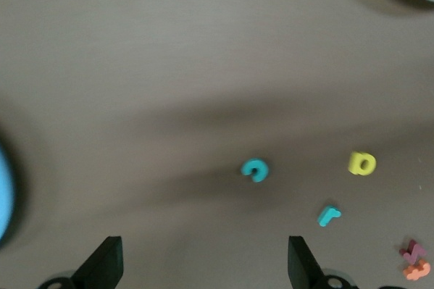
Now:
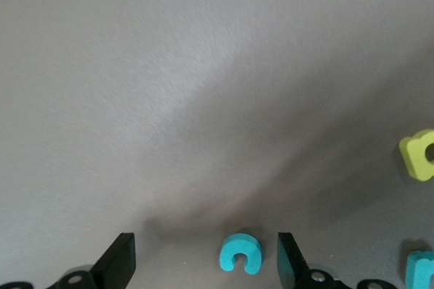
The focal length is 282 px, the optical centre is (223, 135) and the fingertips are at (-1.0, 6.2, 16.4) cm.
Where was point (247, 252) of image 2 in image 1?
[259, 167]
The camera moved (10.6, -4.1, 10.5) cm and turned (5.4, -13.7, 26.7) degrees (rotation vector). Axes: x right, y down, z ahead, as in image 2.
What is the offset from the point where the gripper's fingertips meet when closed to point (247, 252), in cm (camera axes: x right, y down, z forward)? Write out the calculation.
In image 1: (259, 167)
Lens distortion: small
Corrected for the turn = (259, 167) rotated by (-5.4, 13.7, -26.7) degrees = (348, 159)
Shift in x = 348 - 247 = 101 px
Pixels from centre = 348 - 223 = 125 px
Depth = (focal length * move right - pixels from centre * move ahead) / shift = (282 * 10.6 - 125 * 10.5) / 101 = (2989.2 - 1312.5) / 101 = 1676.7 / 101 = 16.6 cm
Right of the camera = (x - centre x) * depth / focal length = (247 - 223) * 16.6 / 282 = 1.4 cm
Down from the camera = (y - centre y) * depth / focal length = (252 - 135) * 16.6 / 282 = 6.9 cm
Offset = (right, down, depth) - fingertips = (1.4, 6.9, 16.6) - (-1.0, 6.2, 16.4) = (2.4, 0.7, 0.2) cm
Would closing now pinch that exact spot? maybe
